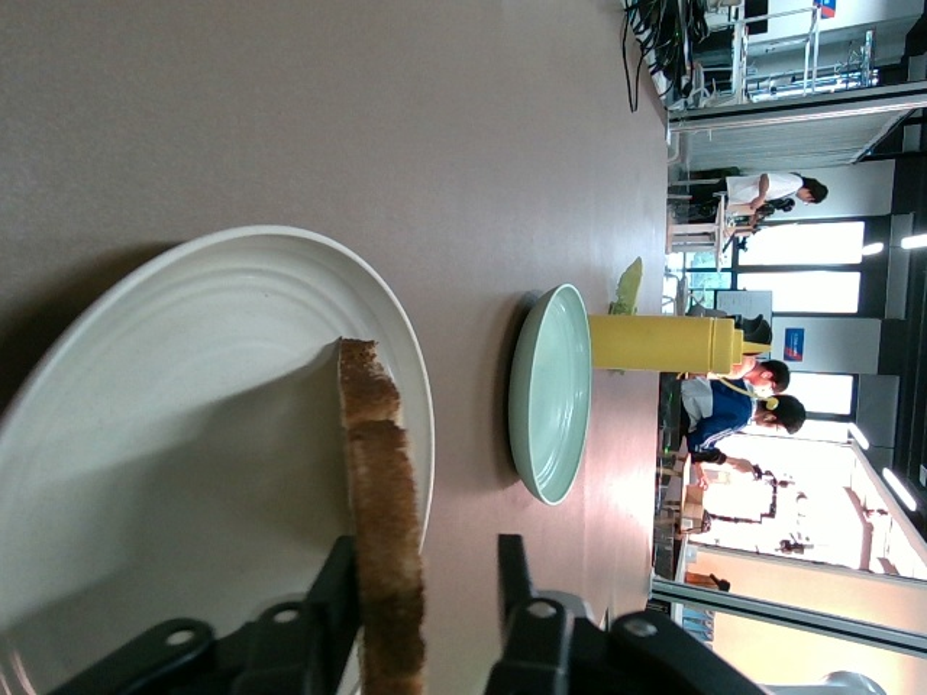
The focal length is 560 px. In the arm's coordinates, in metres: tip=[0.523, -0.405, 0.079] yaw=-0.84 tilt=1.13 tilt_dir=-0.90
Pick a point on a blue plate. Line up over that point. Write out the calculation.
Blue plate: at (552, 368)
Going straight down, the gripper lands at: (239, 520)
Gap right in the picture ≈ 0.398 m
Gap up in the picture ≈ -0.010 m (measured in the arm's xy plane; from this camera angle, the point appears above the landing spot)
Picture right, in the arm's axes = (cos(yaw), sin(yaw)) = (cos(-0.84), sin(-0.84)) = (0.667, -0.745)
Picture up, in the arm's axes = (-sin(yaw), cos(yaw)) = (0.745, 0.667)
Move = gap right × picture right + gap up × picture up = 0.398 × (0.667, -0.745) + (-0.010) × (0.745, 0.667) = (0.258, -0.303) m
Goal = tip + move = (0.523, -0.405) + (0.258, -0.303) = (0.781, -0.708) m
Length of the move = √(0.258² + (-0.303)²) = 0.398 m
Lined up before the move (within 0.02 m)? 0.398 ≥ 0.02, so no
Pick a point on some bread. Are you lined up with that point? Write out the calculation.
Bread: at (381, 484)
Going straight down, the gripper lands at: (239, 520)
Gap right in the picture ≈ -0.021 m (measured in the arm's xy plane; from this camera angle, the point appears right of the landing spot)
Gap up in the picture ≈ 0.032 m
Picture right, in the arm's axes = (cos(yaw), sin(yaw)) = (cos(-0.84), sin(-0.84)) = (0.667, -0.745)
Picture up, in the arm's axes = (-sin(yaw), cos(yaw)) = (0.745, 0.667)
Move = gap right × picture right + gap up × picture up = -0.021 × (0.667, -0.745) + 0.032 × (0.745, 0.667) = (0.010, 0.037) m
Goal = tip + move = (0.523, -0.405) + (0.010, 0.037) = (0.533, -0.368) m
Length of the move = √(0.010² + 0.037²) = 0.038 m
Lined up (within 0.02 m)? 0.038 ≥ 0.02, so no
